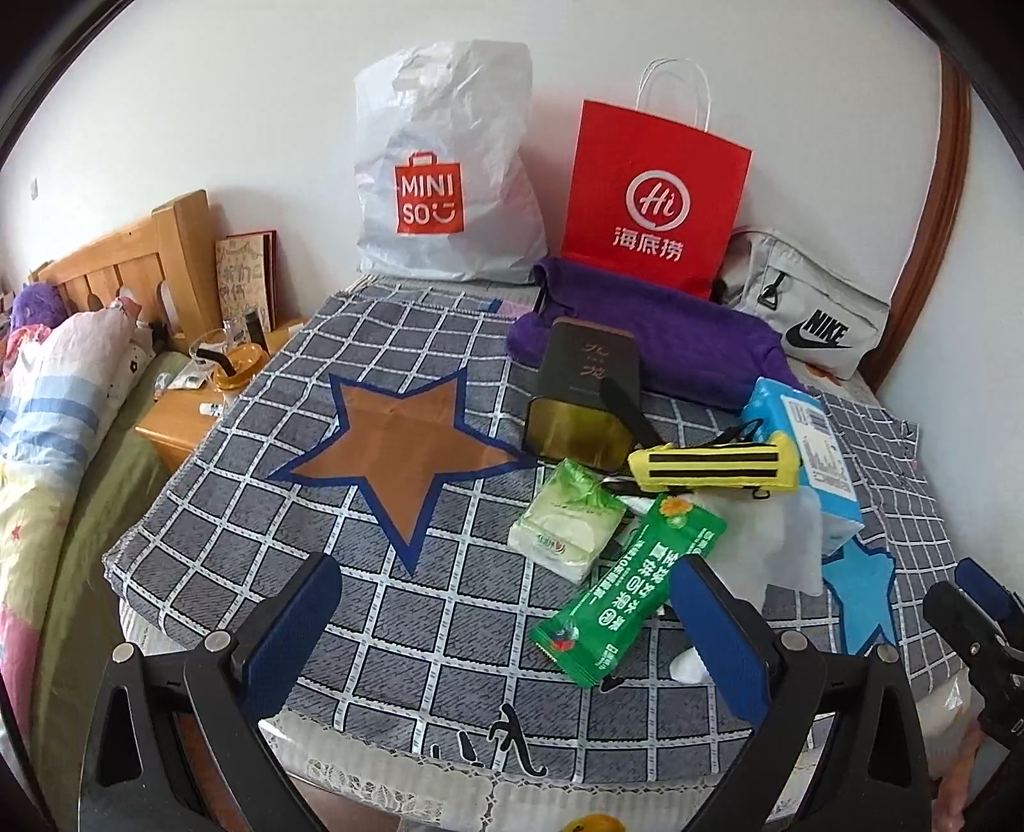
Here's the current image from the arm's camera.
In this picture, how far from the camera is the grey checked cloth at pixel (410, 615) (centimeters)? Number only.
21.0
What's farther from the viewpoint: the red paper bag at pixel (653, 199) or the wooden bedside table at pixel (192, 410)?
wooden bedside table
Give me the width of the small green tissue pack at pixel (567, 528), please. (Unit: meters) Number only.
0.054
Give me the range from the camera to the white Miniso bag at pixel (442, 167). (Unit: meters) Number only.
0.348
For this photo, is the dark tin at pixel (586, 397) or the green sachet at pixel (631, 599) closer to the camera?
green sachet
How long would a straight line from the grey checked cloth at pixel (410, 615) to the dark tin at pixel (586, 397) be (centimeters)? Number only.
17.9
